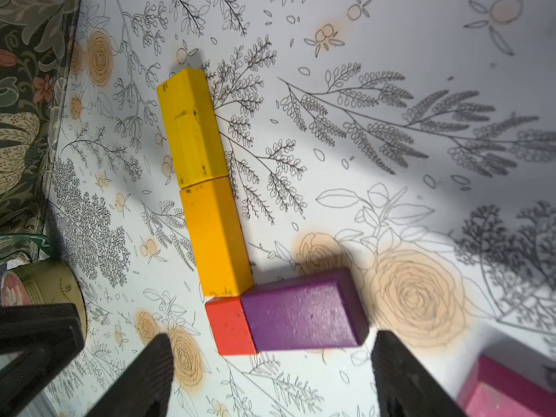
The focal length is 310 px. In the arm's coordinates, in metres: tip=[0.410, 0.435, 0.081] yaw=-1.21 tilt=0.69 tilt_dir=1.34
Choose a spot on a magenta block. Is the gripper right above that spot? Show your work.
Magenta block: at (519, 414)
Spot straight below the gripper: (333, 291)
Offset right in the picture ≈ 0.064 m
Offset up in the picture ≈ -0.022 m
Picture right, in the arm's axes = (cos(yaw), sin(yaw)) = (cos(-1.21), sin(-1.21)) = (0.353, -0.936)
Picture up, in the arm's axes = (-sin(yaw), cos(yaw)) = (0.936, 0.353)
Move = offset right × picture right + offset up × picture up = 0.064 × (0.353, -0.936) + (-0.022) × (0.936, 0.353) = (0.002, -0.068) m
New position = tip + move = (0.410, 0.435) + (0.002, -0.068) = (0.412, 0.367) m
Length of the move = √(0.002² + (-0.068)²) = 0.068 m
Lined up (within 0.02 m)? 0.068 ≥ 0.02, so no
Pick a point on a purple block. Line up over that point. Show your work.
Purple block: at (304, 312)
Spot straight below the gripper: (333, 291)
Offset right in the picture ≈ -0.015 m
Offset up in the picture ≈ -0.014 m
Picture right, in the arm's axes = (cos(yaw), sin(yaw)) = (cos(-1.21), sin(-1.21)) = (0.353, -0.936)
Picture up, in the arm's axes = (-sin(yaw), cos(yaw)) = (0.936, 0.353)
Move = offset right × picture right + offset up × picture up = -0.015 × (0.353, -0.936) + (-0.014) × (0.936, 0.353) = (-0.018, 0.009) m
New position = tip + move = (0.410, 0.435) + (-0.018, 0.009) = (0.392, 0.444) m
Length of the move = √((-0.018)² + 0.009²) = 0.02012 m
Already lined up (within 0.02 m)? 0.02012 ≥ 0.02, so no
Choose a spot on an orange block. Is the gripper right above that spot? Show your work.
Orange block: at (231, 331)
Spot straight below the gripper: (333, 291)
Offset right in the picture ≈ -0.061 m
Offset up in the picture ≈ -0.039 m
Picture right, in the arm's axes = (cos(yaw), sin(yaw)) = (cos(-1.21), sin(-1.21)) = (0.353, -0.936)
Picture up, in the arm's axes = (-sin(yaw), cos(yaw)) = (0.936, 0.353)
Move = offset right × picture right + offset up × picture up = -0.061 × (0.353, -0.936) + (-0.039) × (0.936, 0.353) = (-0.058, 0.043) m
New position = tip + move = (0.410, 0.435) + (-0.058, 0.043) = (0.352, 0.478) m
Length of the move = √((-0.058)² + 0.043²) = 0.072 m
Lined up (within 0.02 m)? 0.072 ≥ 0.02, so no
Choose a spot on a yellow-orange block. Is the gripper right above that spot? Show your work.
Yellow-orange block: at (206, 199)
Spot straight below the gripper: (333, 291)
Offset right in the picture ≈ -0.074 m
Offset up in the picture ≈ 0.030 m
Picture right, in the arm's axes = (cos(yaw), sin(yaw)) = (cos(-1.21), sin(-1.21)) = (0.353, -0.936)
Picture up, in the arm's axes = (-sin(yaw), cos(yaw)) = (0.936, 0.353)
Move = offset right × picture right + offset up × picture up = -0.074 × (0.353, -0.936) + 0.030 × (0.936, 0.353) = (0.002, 0.080) m
New position = tip + move = (0.410, 0.435) + (0.002, 0.080) = (0.412, 0.515) m
Length of the move = √(0.002² + 0.080²) = 0.080 m
Lined up (within 0.02 m)? 0.080 ≥ 0.02, so no
